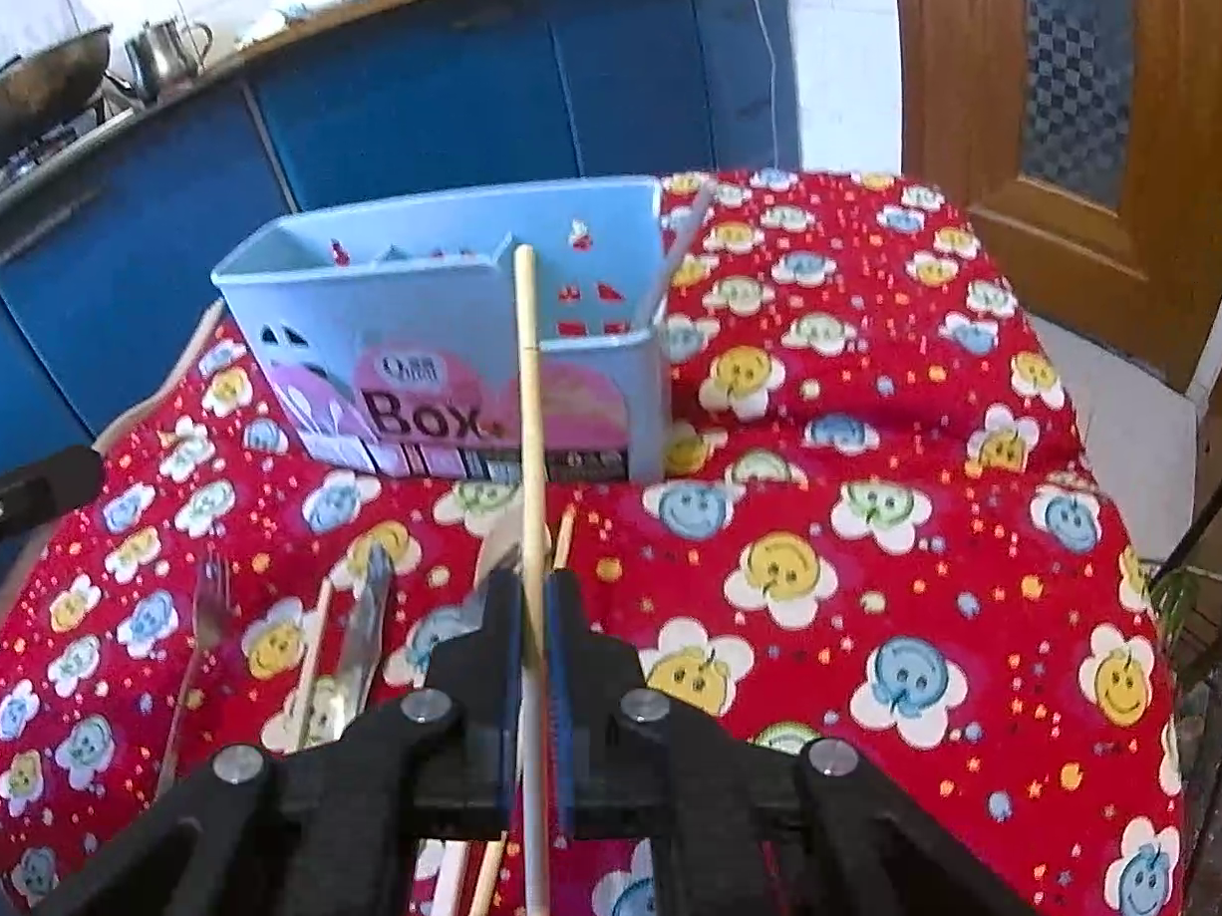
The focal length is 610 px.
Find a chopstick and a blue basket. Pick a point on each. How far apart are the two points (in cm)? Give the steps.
Chopstick: pixel (323, 597), depth: about 23.3 cm
Blue basket: pixel (373, 314), depth: about 22.0 cm
Gap in the image plane: about 11.4 cm
Depth gap = 23.3 - 22.0 = 1.3 cm
Distance = sqrt(gap in the image plane^2 + depth gap^2) = sqrt(11.4^2 + 1.3^2) = 11.5 cm
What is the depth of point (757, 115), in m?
1.191
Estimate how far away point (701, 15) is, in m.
0.960
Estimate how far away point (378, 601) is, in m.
0.224
